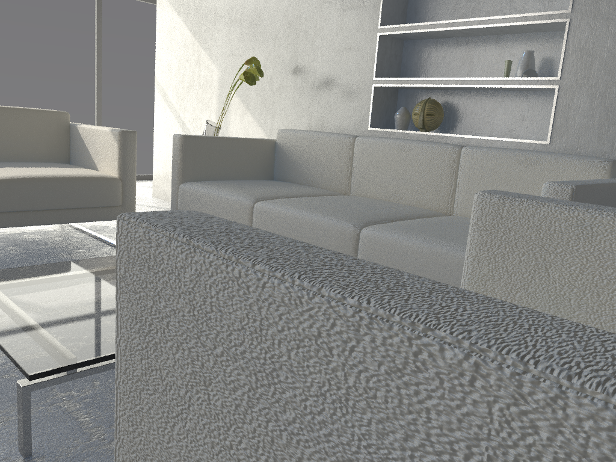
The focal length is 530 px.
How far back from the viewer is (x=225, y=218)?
233cm

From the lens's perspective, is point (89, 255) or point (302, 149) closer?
point (89, 255)

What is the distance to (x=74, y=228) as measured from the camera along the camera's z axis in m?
3.05

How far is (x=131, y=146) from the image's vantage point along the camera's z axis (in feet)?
8.55

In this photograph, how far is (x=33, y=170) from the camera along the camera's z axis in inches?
96.4

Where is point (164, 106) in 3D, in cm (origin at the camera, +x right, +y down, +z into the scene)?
(-112, -97, 418)

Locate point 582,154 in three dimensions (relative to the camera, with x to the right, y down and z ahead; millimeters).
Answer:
(1067, -296, 2073)

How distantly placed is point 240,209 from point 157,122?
2.36m

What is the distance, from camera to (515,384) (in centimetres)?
23

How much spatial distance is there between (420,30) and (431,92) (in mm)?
343

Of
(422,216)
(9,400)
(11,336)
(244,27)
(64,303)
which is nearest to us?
(11,336)

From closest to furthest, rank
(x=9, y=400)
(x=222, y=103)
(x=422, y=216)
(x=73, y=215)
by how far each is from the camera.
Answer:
1. (x=9, y=400)
2. (x=422, y=216)
3. (x=73, y=215)
4. (x=222, y=103)

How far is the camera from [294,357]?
12.9 inches

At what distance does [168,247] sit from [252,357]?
0.40 feet

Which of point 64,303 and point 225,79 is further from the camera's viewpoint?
point 225,79

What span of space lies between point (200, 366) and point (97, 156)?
2.60 m

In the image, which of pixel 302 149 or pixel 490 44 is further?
pixel 302 149

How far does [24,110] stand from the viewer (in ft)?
9.13

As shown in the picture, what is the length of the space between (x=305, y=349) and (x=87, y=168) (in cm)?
271

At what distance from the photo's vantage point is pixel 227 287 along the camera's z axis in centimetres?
37

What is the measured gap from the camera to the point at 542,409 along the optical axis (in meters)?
0.22

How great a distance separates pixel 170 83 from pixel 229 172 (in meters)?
1.68

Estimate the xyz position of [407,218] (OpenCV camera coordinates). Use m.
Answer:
(0.38, -0.05, 2.03)
